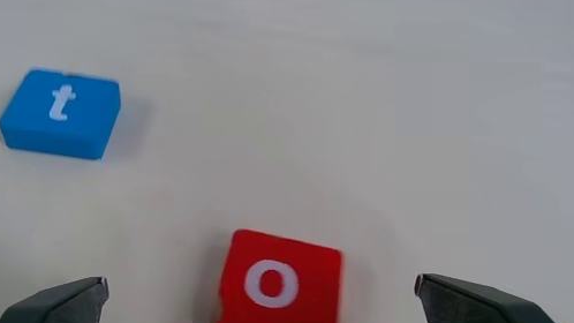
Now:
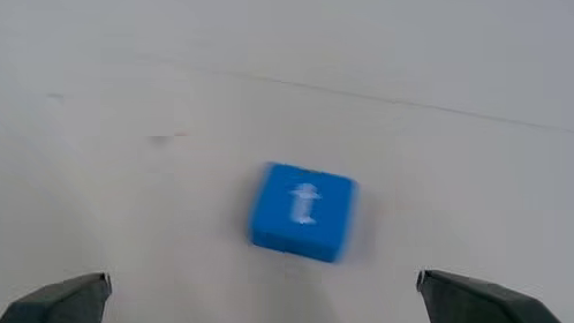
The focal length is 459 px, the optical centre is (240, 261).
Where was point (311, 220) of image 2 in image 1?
moved
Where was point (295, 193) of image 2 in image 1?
moved
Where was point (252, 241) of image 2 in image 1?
moved
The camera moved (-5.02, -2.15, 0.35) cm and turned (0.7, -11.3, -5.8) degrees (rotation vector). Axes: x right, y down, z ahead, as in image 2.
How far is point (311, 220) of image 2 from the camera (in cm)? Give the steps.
Match in image 1: it moved, so can't triangulate
Depth ≈ 14.7 cm
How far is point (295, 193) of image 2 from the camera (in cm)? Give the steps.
Match in image 1: it moved, so can't triangulate
Depth ≈ 15.5 cm
